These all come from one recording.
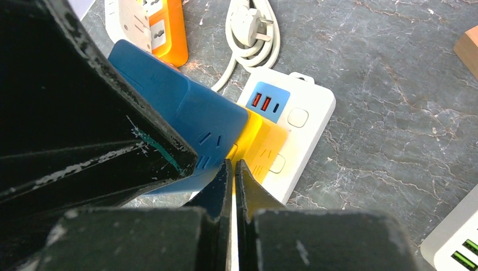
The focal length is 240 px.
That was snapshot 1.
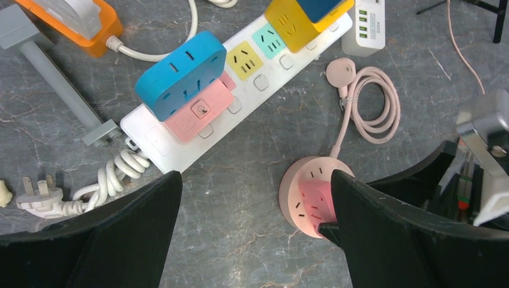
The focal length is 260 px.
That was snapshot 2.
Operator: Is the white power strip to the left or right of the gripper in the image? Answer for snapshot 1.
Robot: Right.
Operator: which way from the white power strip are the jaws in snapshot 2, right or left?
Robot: Right.
